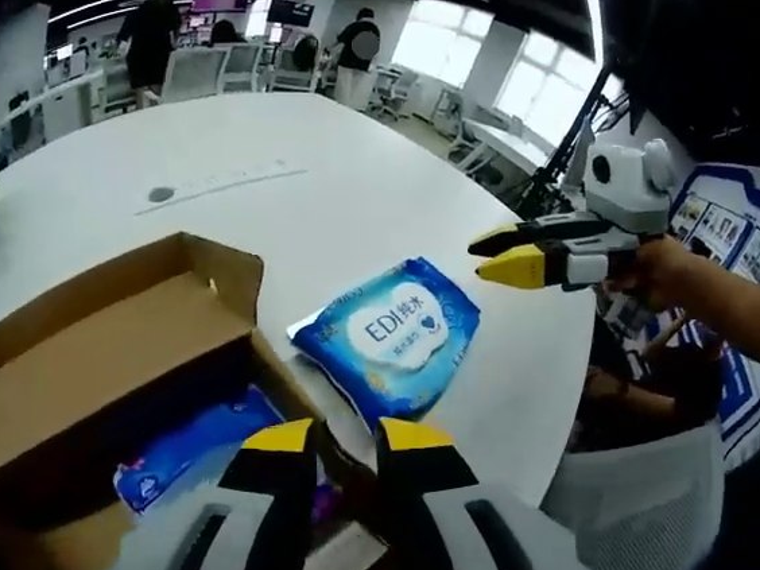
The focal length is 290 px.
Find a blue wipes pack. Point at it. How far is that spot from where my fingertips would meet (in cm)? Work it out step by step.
Where the fingertips would meet: pixel (342, 405), depth ≈ 12.4 cm
Blue wipes pack: pixel (390, 341), depth ≈ 23.5 cm
Ahead = object depth - fingertip depth = 23.5 - 12.4 = 11.1 cm
Right of the fingertips ≈ 3.8 cm
Down from the fingertips ≈ -1.2 cm
Total distance = √(ahead² + right² + down²) = √(11.1² + 3.8² + (-1.2)²) = 11.8 cm
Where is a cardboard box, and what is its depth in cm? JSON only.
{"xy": [112, 359], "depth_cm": 12.8}
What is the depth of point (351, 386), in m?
0.204
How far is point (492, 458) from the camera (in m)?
0.217
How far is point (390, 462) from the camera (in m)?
0.080
